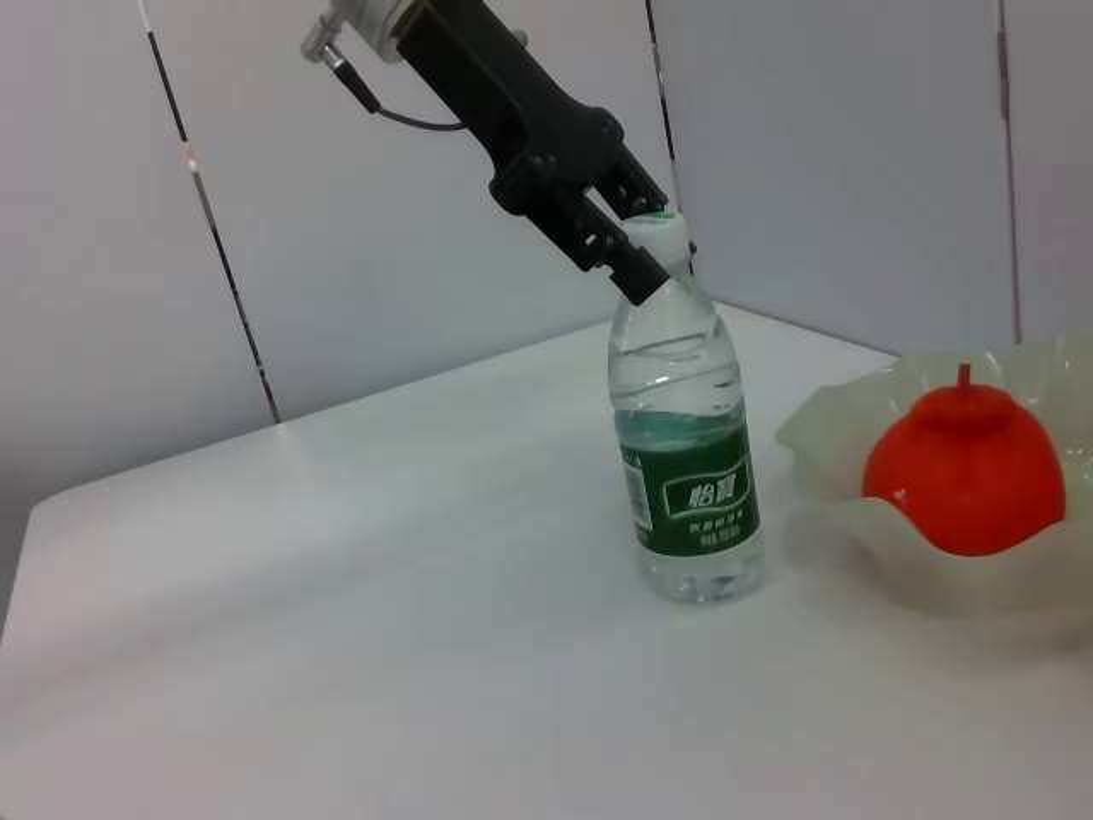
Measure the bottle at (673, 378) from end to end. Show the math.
Actual size: about 18.2 cm
Endpoints: (649, 216), (708, 601)
Size in the image = sqrt((708 - 649)^2 + (601 - 216)^2) = 389 px
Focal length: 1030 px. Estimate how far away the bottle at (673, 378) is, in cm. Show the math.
Depth = focal length * actual size / size in the image = 1030 * 18.2 / 389 = 48.2 cm
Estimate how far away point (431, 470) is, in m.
0.725
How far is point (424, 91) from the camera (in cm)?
86.8
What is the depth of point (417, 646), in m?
0.512
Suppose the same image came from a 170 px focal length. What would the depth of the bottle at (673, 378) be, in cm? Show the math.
Depth = focal length * actual size / size in the image = 170 * 18.2 / 389 = 8.0 cm
